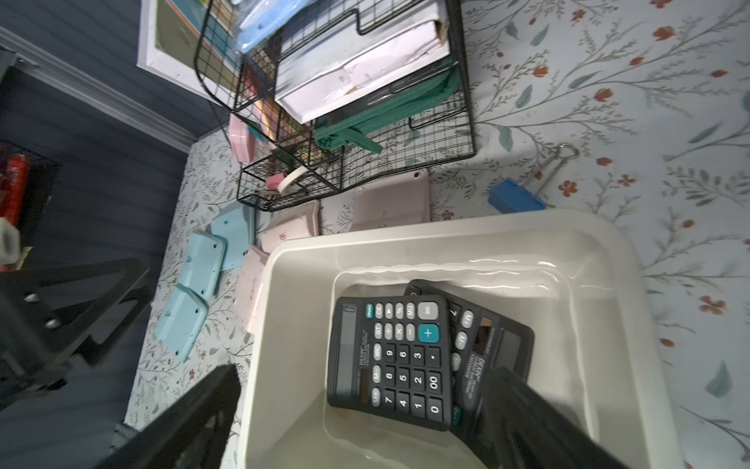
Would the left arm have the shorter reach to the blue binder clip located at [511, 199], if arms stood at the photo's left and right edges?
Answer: No
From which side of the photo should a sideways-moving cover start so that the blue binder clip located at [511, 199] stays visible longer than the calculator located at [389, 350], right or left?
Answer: Left
